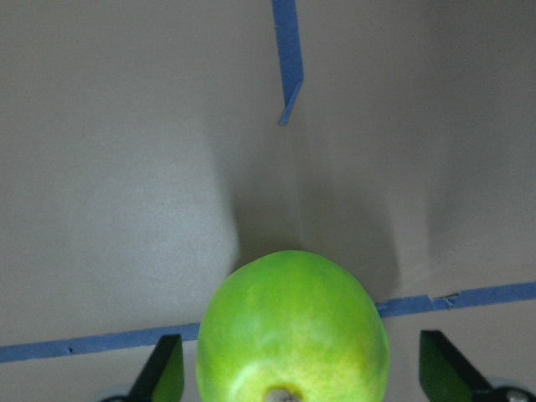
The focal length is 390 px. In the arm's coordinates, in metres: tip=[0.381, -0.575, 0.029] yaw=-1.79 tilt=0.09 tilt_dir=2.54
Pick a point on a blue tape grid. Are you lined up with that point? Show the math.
Blue tape grid: pixel (286, 12)
Spot straight below the gripper: (298, 341)
Offset right in the image: about -0.002 m
Offset up in the image: about 0.134 m
Image right, in the arm's axes = (cos(yaw), sin(yaw)) = (cos(-1.79), sin(-1.79)) = (-0.217, -0.976)
Image up, in the arm's axes = (-sin(yaw), cos(yaw)) = (0.976, -0.217)
Move = offset right * image right + offset up * image up = -0.002 * (-0.217, -0.976) + 0.134 * (0.976, -0.217) = (0.131, -0.027) m
Goal = tip + move = (0.381, -0.575) + (0.131, -0.027) = (0.512, -0.602) m
Length of the move = sqrt(0.131^2 + (-0.027)^2) = 0.134 m
Lined up (within 0.02 m)? 0.134 >= 0.02, so no
